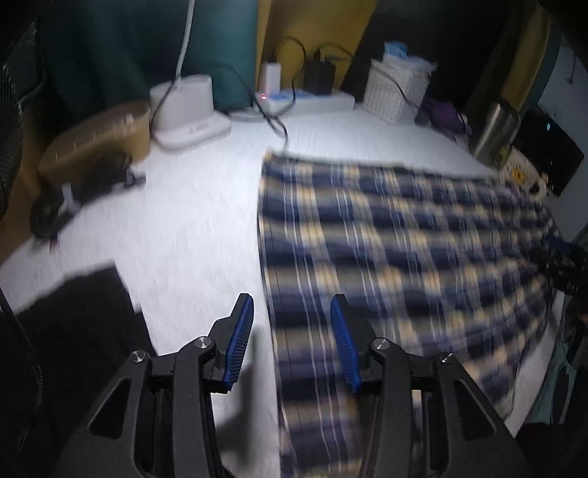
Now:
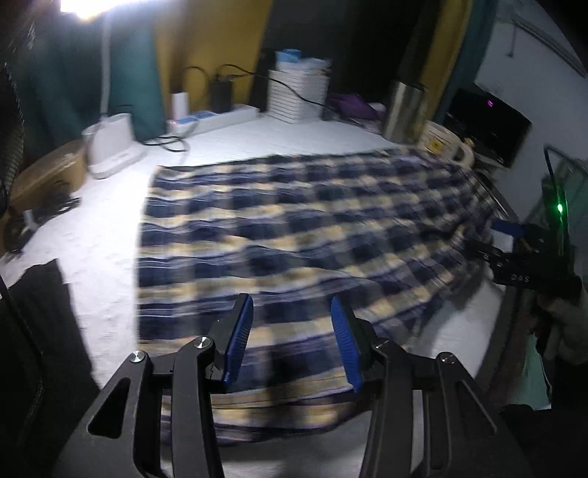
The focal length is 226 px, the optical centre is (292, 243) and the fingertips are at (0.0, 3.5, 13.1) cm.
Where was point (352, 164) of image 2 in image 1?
[468, 191]
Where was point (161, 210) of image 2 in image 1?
[282, 208]
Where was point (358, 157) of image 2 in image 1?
[472, 184]
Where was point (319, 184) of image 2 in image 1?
[444, 207]
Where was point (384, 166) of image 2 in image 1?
[491, 198]
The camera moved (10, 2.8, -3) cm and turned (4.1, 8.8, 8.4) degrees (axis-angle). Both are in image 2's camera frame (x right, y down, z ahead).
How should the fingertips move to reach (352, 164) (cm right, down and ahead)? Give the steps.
Same point in image 1: (468, 191)
Lens distortion: too large to triangulate
Estimated depth ≈ 30.0 cm
Right of the camera ≈ 8.6 cm
Down from the camera ≈ -11.4 cm
Offset = (right, down, depth) - fingertips = (8.6, -11.4, 30.0) - (0.0, 3.5, 13.1) = (8.6, -14.9, 16.9) cm
If I closed now, would that point be between the fingertips? no
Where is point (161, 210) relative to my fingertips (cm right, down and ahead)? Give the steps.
Same point in image 1: (282, 208)
Lens distortion: too large to triangulate
Estimated depth ≈ 20.8 cm
Right of the camera ≈ -13.7 cm
Down from the camera ≈ -3.6 cm
Offset = (right, down, depth) - fingertips = (-13.7, -3.6, 20.8) - (0.0, 3.5, 13.1) = (-13.7, -7.1, 7.7) cm
If I closed now, would that point be between the fingertips? no
